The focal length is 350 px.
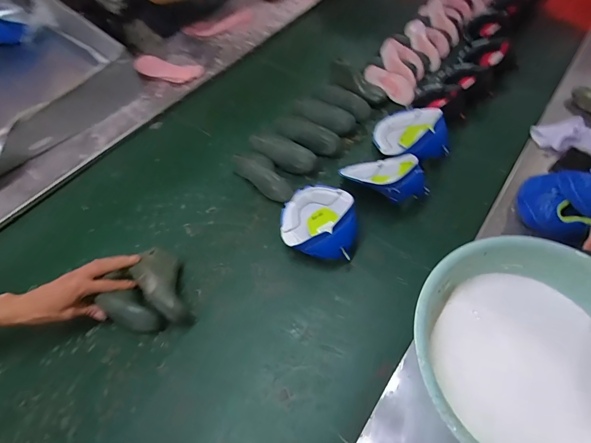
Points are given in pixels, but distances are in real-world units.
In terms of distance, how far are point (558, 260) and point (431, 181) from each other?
1.037ft

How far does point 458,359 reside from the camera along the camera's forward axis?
0.49 meters

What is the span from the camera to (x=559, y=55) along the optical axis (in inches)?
39.85

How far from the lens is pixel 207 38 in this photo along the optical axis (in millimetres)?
1029

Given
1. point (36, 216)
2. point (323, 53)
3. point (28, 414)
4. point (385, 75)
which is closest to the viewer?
point (28, 414)

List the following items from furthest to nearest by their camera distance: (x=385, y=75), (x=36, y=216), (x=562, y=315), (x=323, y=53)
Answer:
(x=323, y=53) → (x=385, y=75) → (x=36, y=216) → (x=562, y=315)

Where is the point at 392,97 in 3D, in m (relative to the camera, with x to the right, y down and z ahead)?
(0.255, -0.323, 0.881)

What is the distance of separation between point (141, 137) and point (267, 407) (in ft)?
2.21

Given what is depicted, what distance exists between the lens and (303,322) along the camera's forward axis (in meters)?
0.59

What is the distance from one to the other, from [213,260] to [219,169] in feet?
0.75

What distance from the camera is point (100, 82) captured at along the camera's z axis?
0.85 m

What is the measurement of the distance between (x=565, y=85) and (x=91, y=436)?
125.7cm

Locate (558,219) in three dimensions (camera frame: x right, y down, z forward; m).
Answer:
(0.457, -0.004, 0.566)

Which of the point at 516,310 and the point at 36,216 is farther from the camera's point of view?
the point at 36,216

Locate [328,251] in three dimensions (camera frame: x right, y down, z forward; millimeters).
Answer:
(61, 53, 612)

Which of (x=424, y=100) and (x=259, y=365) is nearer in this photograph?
(x=259, y=365)

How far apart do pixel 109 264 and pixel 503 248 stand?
0.63m

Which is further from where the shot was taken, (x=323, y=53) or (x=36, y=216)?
(x=323, y=53)

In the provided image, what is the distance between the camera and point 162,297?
569 mm

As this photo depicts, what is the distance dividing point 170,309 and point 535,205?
0.67 metres

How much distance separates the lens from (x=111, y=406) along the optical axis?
0.55 meters

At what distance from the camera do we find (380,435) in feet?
1.53

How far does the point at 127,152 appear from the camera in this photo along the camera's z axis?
32.98 inches
